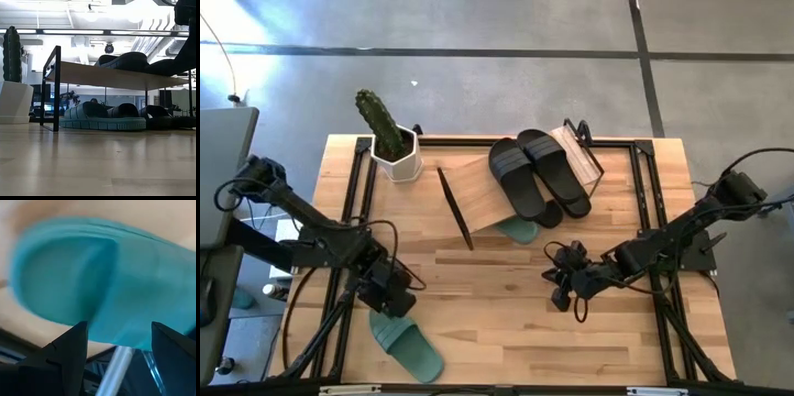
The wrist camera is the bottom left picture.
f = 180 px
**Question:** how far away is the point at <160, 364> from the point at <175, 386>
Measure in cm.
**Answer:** 1.5 centimeters

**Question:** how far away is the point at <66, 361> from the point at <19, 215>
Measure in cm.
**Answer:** 9.8 centimeters

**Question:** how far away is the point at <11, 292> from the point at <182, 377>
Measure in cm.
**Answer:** 14.5 centimeters

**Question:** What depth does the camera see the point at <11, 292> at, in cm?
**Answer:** 15.7 centimeters

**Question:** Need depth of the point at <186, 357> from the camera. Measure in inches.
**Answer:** 2.6 inches

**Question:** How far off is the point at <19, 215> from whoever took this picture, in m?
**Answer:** 0.114 meters

